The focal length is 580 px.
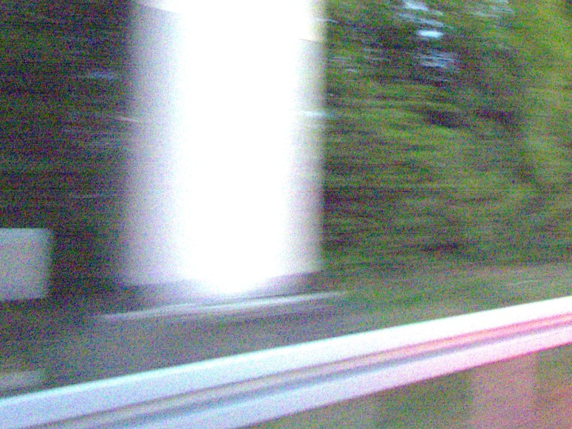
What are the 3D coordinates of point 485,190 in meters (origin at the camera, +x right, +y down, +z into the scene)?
(3.19, -0.36, 8.96)

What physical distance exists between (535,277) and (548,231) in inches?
72.4

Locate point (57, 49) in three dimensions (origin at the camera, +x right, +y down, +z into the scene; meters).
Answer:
(-2.10, -1.49, 5.88)

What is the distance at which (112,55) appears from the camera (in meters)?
5.45

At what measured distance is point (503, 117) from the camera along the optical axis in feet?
31.6

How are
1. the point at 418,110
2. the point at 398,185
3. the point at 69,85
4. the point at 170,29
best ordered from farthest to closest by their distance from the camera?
the point at 418,110, the point at 398,185, the point at 69,85, the point at 170,29

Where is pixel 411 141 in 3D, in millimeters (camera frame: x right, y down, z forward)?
(1771, -988, 8079)

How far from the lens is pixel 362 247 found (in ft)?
25.1

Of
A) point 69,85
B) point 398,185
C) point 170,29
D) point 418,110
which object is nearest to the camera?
point 170,29

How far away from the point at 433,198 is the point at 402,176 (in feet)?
2.74

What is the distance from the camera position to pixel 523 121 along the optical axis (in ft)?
31.2

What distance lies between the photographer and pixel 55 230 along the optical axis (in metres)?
5.96

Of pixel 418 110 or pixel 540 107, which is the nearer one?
pixel 540 107

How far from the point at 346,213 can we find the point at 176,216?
401 centimetres

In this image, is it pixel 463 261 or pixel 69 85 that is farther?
pixel 463 261

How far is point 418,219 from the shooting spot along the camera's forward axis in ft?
25.9

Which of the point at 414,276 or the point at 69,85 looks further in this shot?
the point at 414,276

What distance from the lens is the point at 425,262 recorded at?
852cm

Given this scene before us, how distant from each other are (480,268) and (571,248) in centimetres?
296

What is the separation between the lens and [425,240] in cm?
874

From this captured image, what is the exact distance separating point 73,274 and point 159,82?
2652 millimetres

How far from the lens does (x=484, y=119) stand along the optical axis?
30.2ft

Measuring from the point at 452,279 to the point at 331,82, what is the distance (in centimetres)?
326
